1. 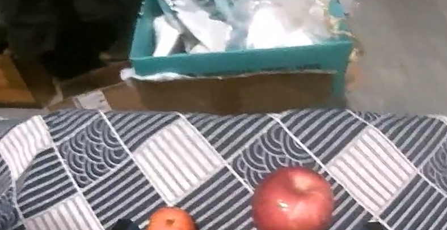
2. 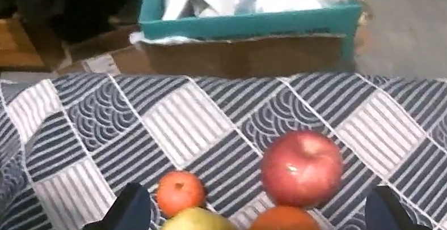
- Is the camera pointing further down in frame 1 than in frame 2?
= no
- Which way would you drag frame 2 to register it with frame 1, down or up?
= down
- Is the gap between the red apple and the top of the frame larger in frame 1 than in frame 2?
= yes
